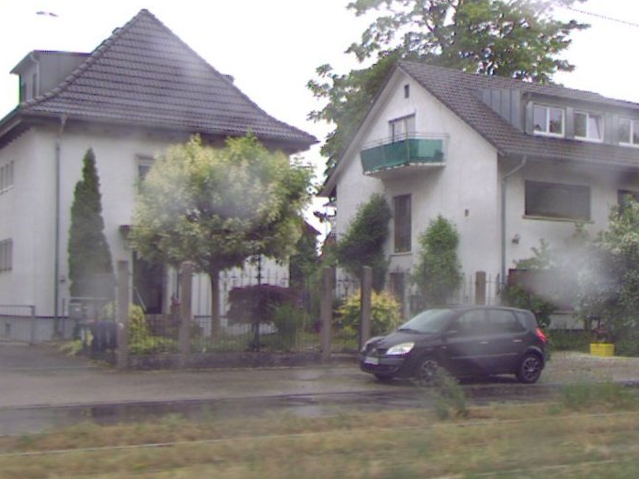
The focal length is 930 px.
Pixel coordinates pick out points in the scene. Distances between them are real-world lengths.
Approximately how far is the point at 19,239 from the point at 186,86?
7.13 m

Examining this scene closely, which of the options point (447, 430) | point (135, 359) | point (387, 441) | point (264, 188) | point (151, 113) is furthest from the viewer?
point (151, 113)

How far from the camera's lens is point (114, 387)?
16192 mm

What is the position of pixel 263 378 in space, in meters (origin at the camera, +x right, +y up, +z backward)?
(-1.11, -2.64, -18.09)

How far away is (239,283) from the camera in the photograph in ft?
87.6

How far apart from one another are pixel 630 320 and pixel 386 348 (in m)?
12.0

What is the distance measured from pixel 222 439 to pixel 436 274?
23.9 metres

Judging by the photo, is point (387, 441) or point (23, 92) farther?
point (23, 92)

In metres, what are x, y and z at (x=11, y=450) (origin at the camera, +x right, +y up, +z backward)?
(-3.00, -1.97, -8.92)

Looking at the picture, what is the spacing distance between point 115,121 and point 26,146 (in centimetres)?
265

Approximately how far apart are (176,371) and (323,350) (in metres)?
4.54

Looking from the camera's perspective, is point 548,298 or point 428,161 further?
point 428,161

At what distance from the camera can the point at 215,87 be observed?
3074 centimetres

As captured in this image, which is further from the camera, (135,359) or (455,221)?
(455,221)

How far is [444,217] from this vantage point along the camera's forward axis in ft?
110

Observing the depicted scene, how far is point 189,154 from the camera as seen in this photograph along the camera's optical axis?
23.7 meters

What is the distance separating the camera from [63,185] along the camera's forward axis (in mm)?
27268

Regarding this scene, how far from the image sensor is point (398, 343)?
18.6 m

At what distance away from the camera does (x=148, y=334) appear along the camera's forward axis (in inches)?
914

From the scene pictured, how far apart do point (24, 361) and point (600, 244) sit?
1591 cm

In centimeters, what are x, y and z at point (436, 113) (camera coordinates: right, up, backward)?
(430, 444, -3446)

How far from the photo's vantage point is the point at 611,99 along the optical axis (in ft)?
137

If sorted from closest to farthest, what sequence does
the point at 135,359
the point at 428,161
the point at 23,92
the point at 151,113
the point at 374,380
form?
the point at 374,380
the point at 135,359
the point at 151,113
the point at 23,92
the point at 428,161
